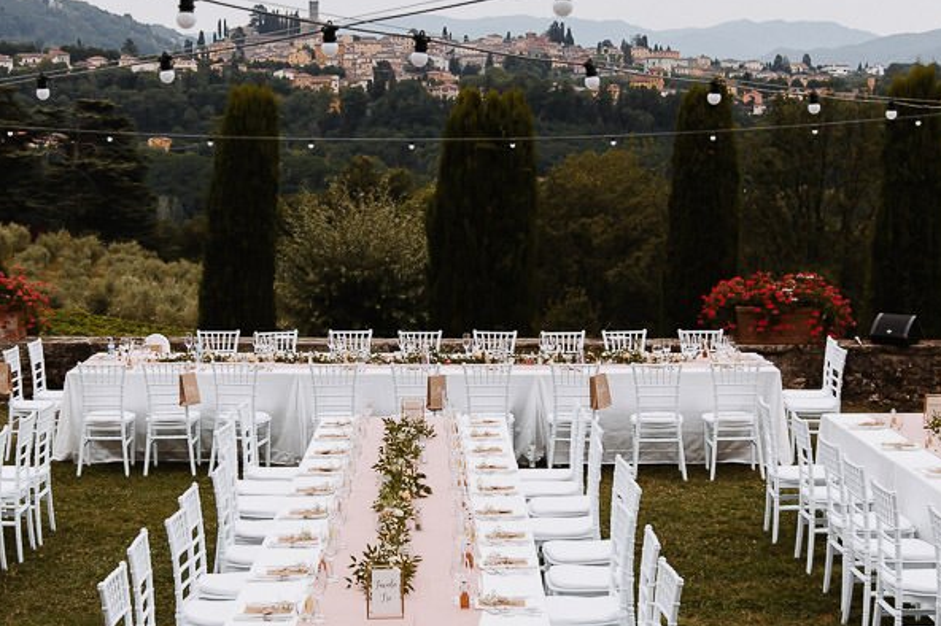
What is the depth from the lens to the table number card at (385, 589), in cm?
521.9
